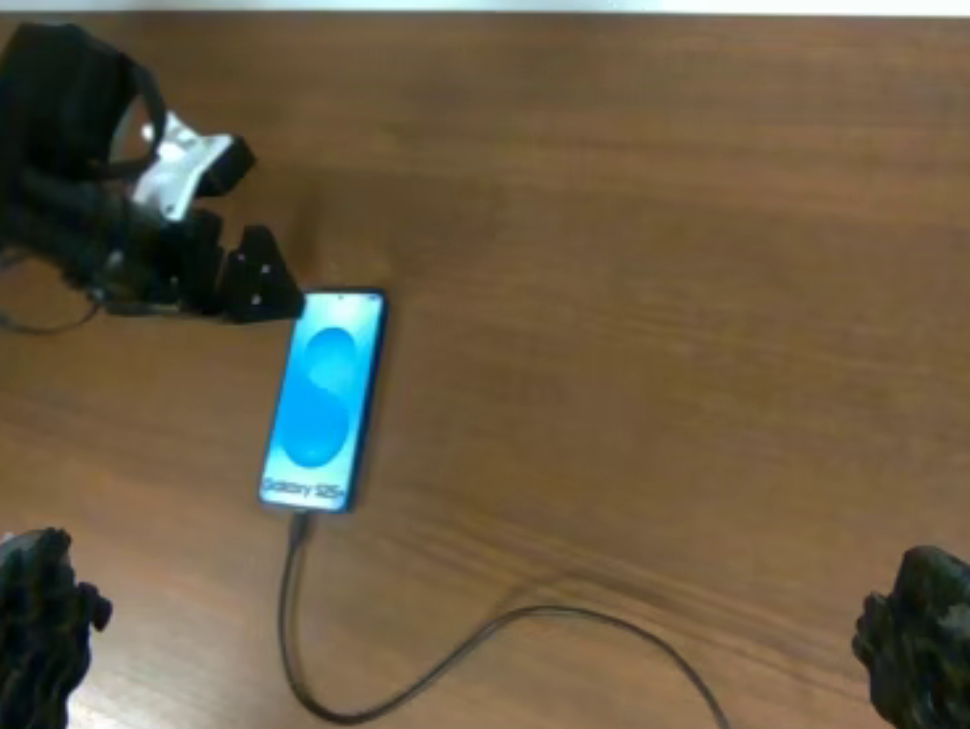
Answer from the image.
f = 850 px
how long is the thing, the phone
around 0.157 meters
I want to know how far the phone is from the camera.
around 0.608 meters
